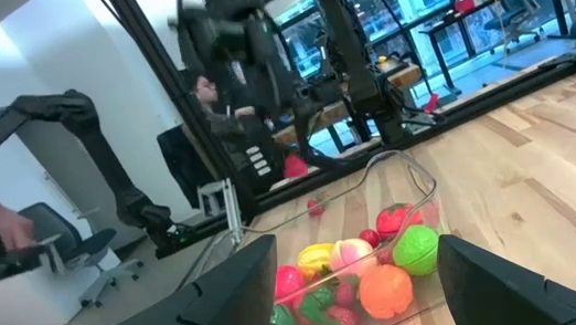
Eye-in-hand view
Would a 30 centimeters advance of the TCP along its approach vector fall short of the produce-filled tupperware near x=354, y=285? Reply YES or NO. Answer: NO
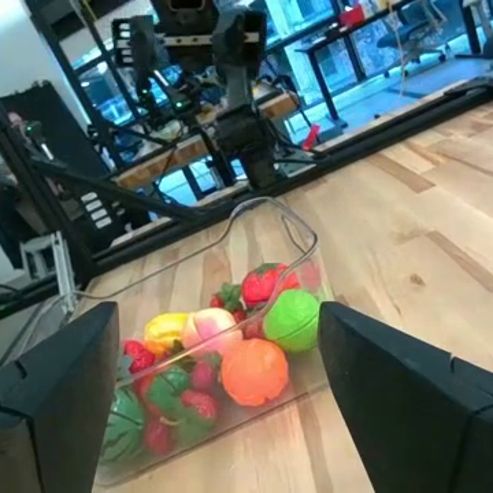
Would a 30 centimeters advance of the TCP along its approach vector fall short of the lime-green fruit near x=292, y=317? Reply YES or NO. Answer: NO
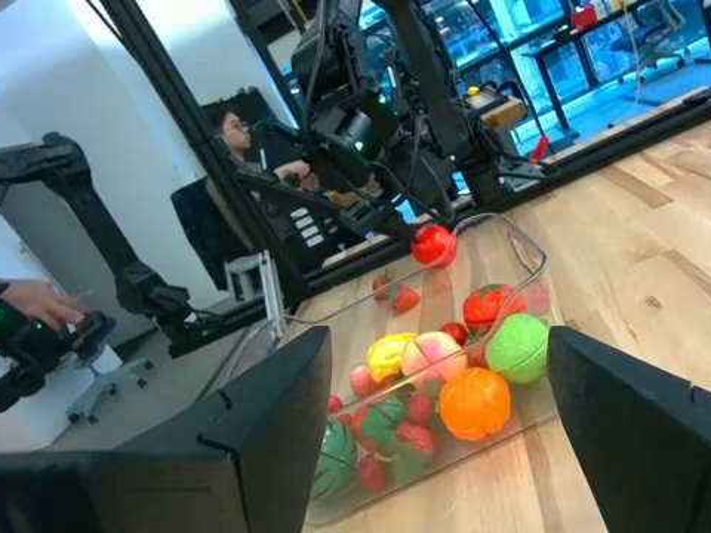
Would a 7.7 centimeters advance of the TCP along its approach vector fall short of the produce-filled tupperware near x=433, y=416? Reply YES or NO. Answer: YES
